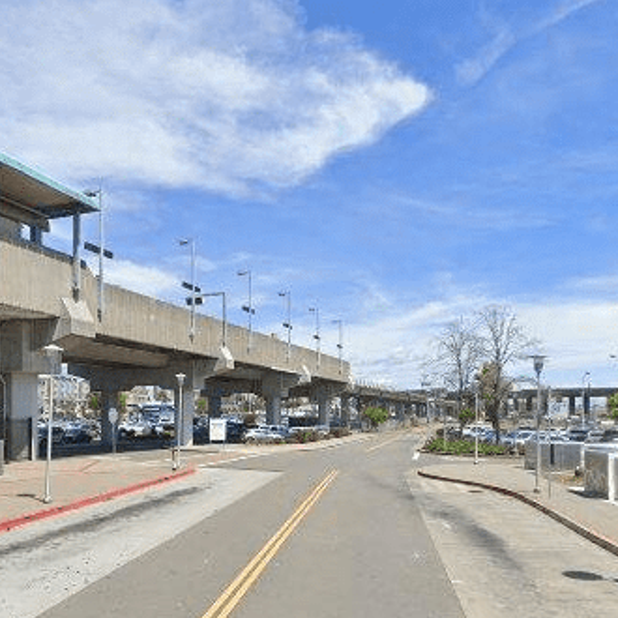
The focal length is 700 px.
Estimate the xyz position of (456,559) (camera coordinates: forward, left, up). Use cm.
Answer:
(1169, -246, -425)

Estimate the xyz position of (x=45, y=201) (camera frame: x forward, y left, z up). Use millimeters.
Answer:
(31970, 12158, 4871)

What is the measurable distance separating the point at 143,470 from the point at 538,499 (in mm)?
15985

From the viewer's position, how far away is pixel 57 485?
21324mm

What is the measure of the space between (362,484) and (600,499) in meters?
7.91

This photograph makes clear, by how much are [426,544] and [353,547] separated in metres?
1.60

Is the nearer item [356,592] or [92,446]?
[356,592]

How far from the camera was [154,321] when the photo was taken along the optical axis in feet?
132

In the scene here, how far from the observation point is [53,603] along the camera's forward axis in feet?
25.7

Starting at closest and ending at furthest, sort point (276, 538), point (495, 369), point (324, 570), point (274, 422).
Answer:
point (324, 570)
point (276, 538)
point (495, 369)
point (274, 422)

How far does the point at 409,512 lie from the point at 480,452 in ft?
94.4

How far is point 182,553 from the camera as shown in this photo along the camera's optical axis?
1135 centimetres

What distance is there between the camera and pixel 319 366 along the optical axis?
78.4 metres

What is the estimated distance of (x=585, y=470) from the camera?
23.3m

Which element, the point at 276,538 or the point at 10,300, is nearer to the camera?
the point at 276,538

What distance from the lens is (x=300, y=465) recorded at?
34.7 m

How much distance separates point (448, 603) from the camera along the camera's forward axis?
8.62 metres

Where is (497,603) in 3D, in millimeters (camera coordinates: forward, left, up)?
(8798, -2382, -3771)

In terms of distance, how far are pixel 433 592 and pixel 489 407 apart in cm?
5671

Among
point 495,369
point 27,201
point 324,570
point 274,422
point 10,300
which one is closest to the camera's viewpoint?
point 324,570

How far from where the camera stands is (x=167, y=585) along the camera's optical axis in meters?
8.97

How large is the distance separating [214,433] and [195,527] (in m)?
43.4
